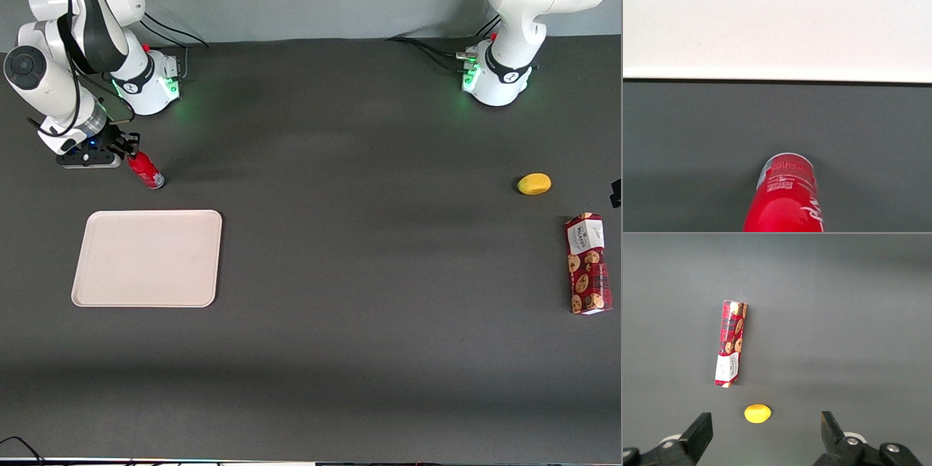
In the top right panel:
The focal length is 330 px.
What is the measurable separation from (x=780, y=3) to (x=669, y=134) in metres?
0.158

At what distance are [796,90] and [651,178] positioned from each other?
0.547 ft

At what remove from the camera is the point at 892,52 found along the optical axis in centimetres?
30.4

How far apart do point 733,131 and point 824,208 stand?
121 millimetres

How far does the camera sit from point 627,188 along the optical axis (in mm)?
330

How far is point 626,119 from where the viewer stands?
31.9 centimetres

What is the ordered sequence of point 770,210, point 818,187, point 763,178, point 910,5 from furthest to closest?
point 818,187 > point 910,5 > point 763,178 > point 770,210

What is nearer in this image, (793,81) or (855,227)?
(793,81)

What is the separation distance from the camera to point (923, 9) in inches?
11.71

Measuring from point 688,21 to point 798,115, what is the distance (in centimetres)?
12.8

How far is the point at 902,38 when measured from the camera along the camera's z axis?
302 millimetres

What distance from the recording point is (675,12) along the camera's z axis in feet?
0.991

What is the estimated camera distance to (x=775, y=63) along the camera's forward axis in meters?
0.308

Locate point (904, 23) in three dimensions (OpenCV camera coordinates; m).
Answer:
(0.114, -0.082, 0.300)

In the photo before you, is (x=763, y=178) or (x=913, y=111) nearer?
(x=763, y=178)

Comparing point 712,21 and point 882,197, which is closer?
point 712,21

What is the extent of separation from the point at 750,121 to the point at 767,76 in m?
0.046

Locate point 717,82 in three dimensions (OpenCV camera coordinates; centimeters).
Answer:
(-5.4, -3.0, 31.2)

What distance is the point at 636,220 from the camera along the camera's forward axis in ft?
1.101

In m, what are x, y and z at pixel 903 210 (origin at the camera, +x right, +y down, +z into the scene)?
(0.130, 0.097, 0.328)

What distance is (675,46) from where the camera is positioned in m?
0.307

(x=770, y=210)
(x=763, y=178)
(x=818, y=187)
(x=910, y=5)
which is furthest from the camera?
(x=818, y=187)

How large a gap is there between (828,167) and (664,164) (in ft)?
0.528
